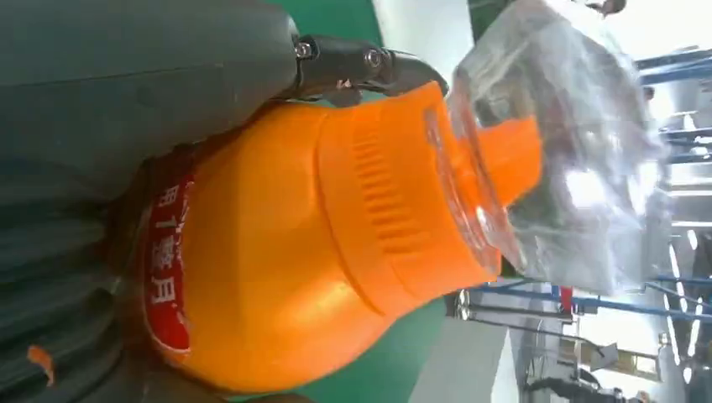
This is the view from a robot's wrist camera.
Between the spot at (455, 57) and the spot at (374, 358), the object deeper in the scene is the spot at (455, 57).
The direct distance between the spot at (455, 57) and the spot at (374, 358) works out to 28.9 inches.
